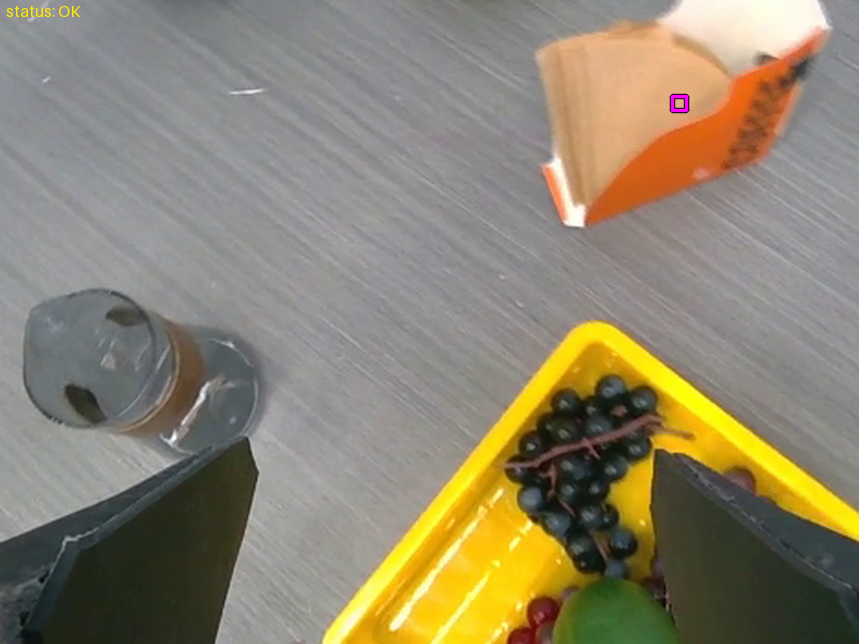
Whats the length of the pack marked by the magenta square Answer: around 6.2 inches
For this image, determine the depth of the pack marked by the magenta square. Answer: around 17.0 inches
